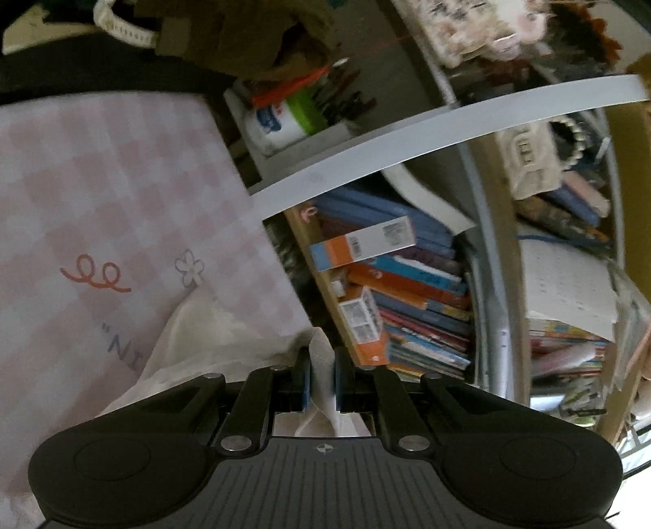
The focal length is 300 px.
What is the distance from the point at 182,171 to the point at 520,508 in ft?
1.132

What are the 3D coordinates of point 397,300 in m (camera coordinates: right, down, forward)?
(0.125, 0.034, 0.523)

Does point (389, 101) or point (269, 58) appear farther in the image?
point (389, 101)

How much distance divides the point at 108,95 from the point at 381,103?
471 millimetres

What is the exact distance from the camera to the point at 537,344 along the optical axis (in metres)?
0.493

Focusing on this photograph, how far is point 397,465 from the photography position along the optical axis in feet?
0.172

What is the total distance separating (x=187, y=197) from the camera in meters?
0.280

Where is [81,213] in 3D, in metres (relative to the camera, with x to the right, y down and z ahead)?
(-0.176, -0.049, 0.164)

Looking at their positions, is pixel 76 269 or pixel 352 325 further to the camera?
pixel 352 325

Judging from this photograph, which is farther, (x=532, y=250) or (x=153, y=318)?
(x=532, y=250)

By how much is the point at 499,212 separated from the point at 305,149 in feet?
0.985

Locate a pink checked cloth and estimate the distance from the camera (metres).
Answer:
(102, 183), 0.184 metres

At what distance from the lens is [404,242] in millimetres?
390

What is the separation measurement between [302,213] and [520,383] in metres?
0.494

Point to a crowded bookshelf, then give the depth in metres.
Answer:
(399, 293), 0.503 metres

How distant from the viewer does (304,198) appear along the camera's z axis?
0.384 metres

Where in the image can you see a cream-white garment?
(204, 338)

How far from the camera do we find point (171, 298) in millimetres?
233

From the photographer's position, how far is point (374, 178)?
18.11 inches

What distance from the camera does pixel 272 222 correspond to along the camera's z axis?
441mm
